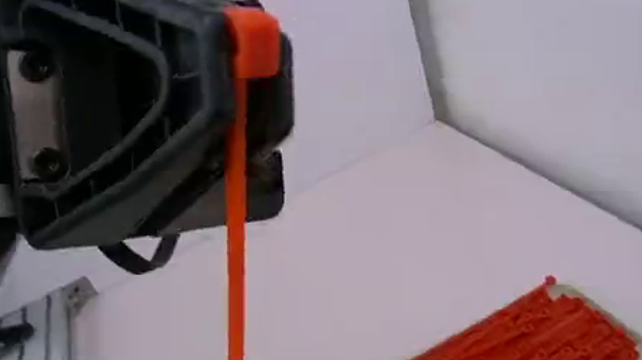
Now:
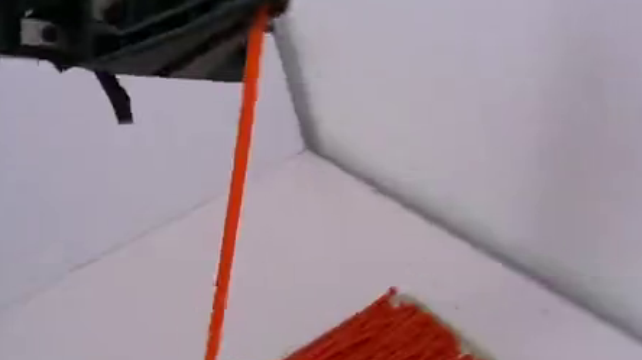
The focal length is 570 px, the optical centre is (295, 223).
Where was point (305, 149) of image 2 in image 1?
[436, 120]
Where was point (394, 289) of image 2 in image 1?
[551, 279]
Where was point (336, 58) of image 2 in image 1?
[481, 18]
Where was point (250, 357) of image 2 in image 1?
[389, 346]
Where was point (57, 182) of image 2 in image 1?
hidden
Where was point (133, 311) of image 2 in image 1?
[260, 288]
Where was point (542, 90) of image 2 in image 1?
out of view
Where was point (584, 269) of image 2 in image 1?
out of view
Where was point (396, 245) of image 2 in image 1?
[549, 227]
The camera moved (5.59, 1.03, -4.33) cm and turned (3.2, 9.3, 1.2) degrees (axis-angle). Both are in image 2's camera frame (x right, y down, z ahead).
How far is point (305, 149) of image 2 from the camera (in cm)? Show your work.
In image 1: (436, 120)
Lens distortion: small
With the camera's turn undone = (436, 120) rotated by (-3.2, -9.3, -1.2) degrees = (338, 153)
Shift in x = 338 - 305 = 33 px
Pixels from centre = 338 - 295 = 43 px
Depth = (focal length × move right - pixels from centre × move ahead) / shift = (570 × 5.59 - 43 × (-4.33)) / 33 = (3186.3 - (-186.19)) / 33 = 3372.49 / 33 = 102.2 cm
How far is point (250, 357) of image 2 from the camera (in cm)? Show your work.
In image 1: (389, 346)
Lens distortion: small
With the camera's turn undone = (389, 346) rotated by (-3.2, -9.3, -1.2) degrees = (299, 377)
Shift in x = 299 - 250 = 49 px
Pixels from centre = 299 - 295 = 4 px
Depth = (focal length × move right - pixels from centre × move ahead) / shift = (570 × 5.59 - 4 × (-4.33)) / 49 = (3186.3 - (-17.32)) / 49 = 3203.62 / 49 = 65.4 cm
